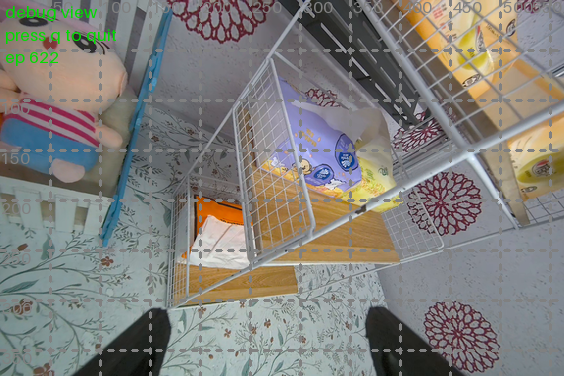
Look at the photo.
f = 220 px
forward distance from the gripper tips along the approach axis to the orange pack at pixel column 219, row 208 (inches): 11.0
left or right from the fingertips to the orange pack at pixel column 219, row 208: left
